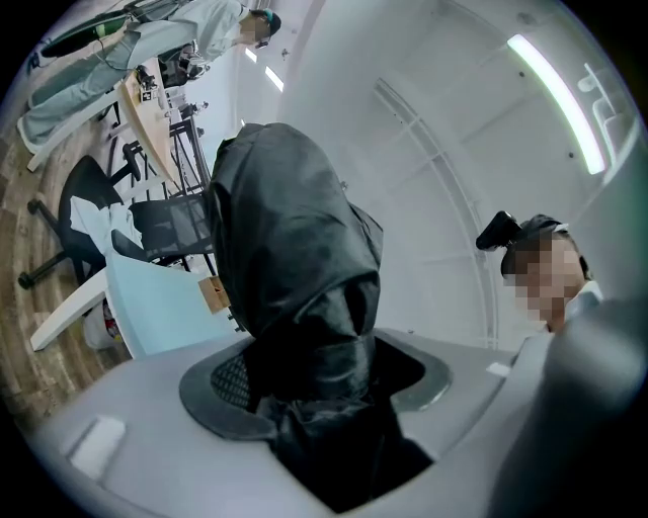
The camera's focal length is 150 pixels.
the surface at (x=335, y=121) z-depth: 2.0 metres.
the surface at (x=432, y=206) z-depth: 2.0 metres.
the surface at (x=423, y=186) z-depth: 1.9 metres.
